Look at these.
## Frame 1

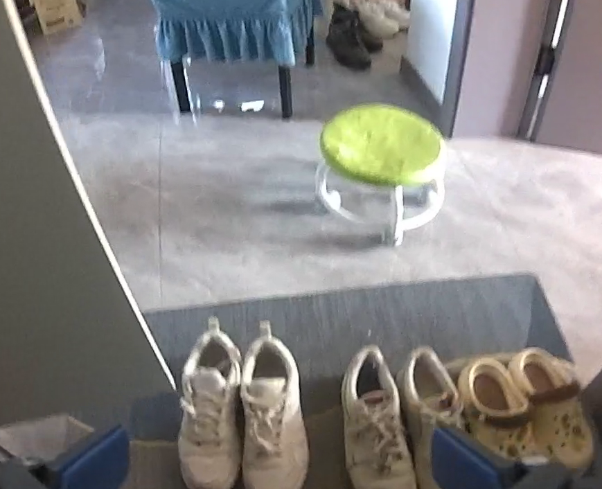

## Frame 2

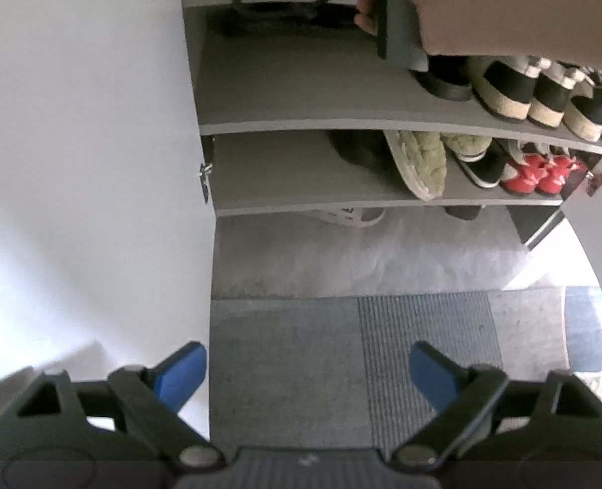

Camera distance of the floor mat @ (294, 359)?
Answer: approx. 612 millimetres
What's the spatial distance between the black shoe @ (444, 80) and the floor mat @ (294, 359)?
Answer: approx. 507 millimetres
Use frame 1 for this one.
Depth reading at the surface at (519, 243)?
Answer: approx. 1149 millimetres
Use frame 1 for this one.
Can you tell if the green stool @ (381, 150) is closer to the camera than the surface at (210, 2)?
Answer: yes
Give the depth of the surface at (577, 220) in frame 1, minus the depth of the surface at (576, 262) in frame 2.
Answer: 413 millimetres
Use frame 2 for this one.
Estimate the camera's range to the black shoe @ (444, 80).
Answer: approx. 479 millimetres
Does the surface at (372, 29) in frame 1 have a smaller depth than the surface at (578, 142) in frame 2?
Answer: no
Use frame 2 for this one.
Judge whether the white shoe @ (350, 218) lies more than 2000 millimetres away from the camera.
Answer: no
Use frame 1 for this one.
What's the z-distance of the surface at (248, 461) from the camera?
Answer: approx. 738 millimetres
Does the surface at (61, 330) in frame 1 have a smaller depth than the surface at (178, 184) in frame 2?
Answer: no
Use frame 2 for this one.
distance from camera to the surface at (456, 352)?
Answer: approx. 646 millimetres
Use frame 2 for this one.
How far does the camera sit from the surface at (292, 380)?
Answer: approx. 592 millimetres
